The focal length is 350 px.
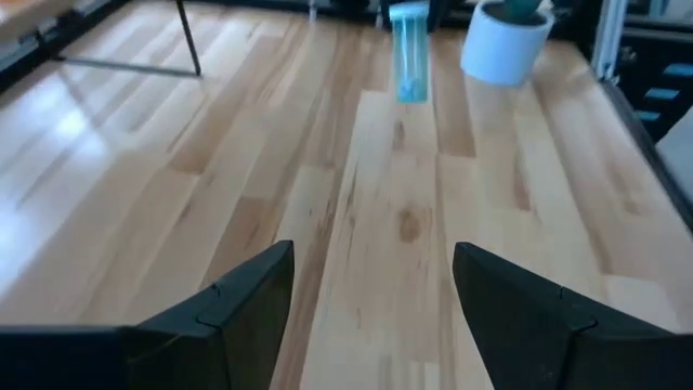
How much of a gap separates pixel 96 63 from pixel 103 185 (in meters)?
0.239

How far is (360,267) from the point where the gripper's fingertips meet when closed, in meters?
0.173

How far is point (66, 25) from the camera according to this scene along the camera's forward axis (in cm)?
49.1

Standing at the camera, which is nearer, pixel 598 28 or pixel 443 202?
pixel 443 202

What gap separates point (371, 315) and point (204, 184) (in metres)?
0.194

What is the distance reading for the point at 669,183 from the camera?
35.3 cm

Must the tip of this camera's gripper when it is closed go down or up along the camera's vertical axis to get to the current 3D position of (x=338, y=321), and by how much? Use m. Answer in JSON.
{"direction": "down", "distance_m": 0.069}

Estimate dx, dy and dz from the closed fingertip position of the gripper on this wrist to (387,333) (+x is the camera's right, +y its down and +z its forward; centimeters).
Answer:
(1.7, 7.6, 13.7)

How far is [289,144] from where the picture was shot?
367 mm

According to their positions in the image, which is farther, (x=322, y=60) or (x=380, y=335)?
(x=322, y=60)

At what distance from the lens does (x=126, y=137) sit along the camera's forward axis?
0.363m

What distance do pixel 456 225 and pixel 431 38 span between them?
0.362 m

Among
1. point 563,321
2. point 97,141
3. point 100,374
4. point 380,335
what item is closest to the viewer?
point 100,374

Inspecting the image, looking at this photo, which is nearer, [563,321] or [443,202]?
[563,321]

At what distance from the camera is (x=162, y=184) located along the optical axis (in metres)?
0.324

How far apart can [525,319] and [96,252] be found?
0.313 m

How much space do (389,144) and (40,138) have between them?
1.181 feet

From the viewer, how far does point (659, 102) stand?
591mm

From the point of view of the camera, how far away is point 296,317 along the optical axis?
0.822ft

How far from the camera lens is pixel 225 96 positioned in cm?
41.7

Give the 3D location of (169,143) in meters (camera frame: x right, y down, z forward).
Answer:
(-0.185, -0.056, 0.360)

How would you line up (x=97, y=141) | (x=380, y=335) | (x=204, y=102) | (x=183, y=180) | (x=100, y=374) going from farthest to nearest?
(x=204, y=102) > (x=97, y=141) > (x=183, y=180) > (x=380, y=335) > (x=100, y=374)

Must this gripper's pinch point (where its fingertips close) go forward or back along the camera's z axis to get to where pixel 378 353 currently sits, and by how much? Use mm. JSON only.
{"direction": "forward", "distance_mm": 128}

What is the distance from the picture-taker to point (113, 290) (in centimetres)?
25.6

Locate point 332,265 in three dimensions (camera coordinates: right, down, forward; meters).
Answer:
(-0.013, 0.054, 0.279)

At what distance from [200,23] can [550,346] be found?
2.044 ft

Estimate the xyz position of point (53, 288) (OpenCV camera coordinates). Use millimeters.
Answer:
(-218, 67, 255)
